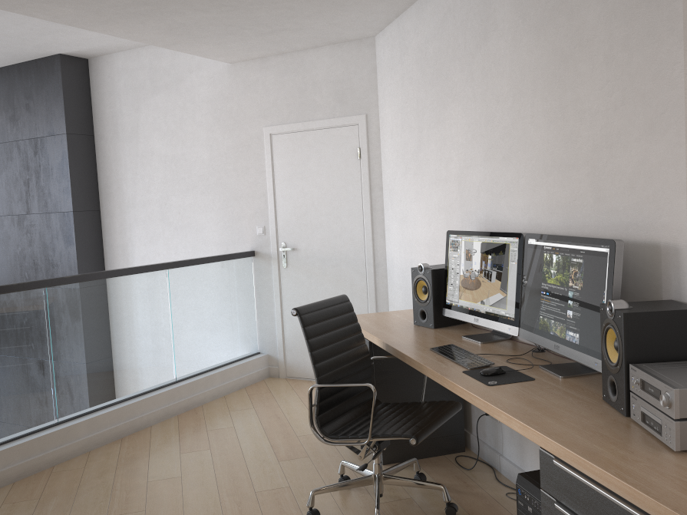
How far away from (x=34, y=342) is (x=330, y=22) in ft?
9.19

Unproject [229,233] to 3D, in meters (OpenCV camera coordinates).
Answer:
(-1.00, -0.21, 6.00)

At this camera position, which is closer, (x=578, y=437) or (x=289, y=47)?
(x=578, y=437)

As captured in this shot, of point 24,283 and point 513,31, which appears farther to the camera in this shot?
point 24,283

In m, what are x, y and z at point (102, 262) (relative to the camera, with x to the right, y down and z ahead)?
(-2.39, 0.05, 6.82)

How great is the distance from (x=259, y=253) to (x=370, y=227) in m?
1.12

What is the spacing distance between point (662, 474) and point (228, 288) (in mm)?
4332

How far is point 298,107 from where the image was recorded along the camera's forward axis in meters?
5.52

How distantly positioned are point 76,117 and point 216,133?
1.58 metres

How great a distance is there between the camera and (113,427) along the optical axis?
447cm

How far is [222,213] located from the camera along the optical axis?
6016 mm

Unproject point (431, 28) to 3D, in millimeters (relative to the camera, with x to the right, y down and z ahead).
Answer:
(529, -1374, 4053)

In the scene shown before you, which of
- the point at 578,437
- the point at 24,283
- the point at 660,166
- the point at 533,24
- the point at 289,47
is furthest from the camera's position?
the point at 289,47

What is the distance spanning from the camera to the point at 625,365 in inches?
81.4

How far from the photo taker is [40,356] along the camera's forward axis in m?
4.14

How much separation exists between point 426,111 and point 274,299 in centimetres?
231

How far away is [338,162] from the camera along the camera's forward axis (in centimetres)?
537

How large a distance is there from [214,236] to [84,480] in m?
2.68

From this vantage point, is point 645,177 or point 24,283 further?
point 24,283

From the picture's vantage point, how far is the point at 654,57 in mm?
2247

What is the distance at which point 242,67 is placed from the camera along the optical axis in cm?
576

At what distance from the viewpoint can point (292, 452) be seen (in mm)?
4065

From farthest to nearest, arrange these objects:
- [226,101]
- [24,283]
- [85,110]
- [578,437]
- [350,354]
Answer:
1. [85,110]
2. [226,101]
3. [24,283]
4. [350,354]
5. [578,437]
